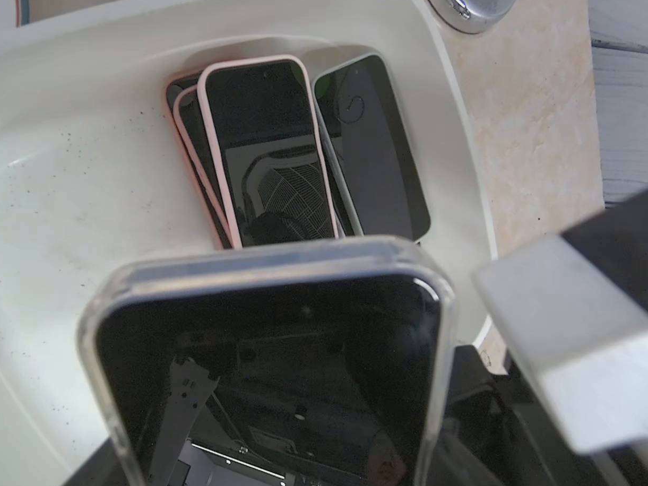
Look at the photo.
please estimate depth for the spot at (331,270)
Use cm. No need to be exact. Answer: 7 cm, roughly.
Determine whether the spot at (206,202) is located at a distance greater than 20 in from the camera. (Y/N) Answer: N
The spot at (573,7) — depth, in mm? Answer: That's 502 mm.
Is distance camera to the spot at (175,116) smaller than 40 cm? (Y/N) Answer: Y
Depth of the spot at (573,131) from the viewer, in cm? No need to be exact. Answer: Depth: 51 cm.
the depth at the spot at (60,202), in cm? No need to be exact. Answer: Close to 20 cm.
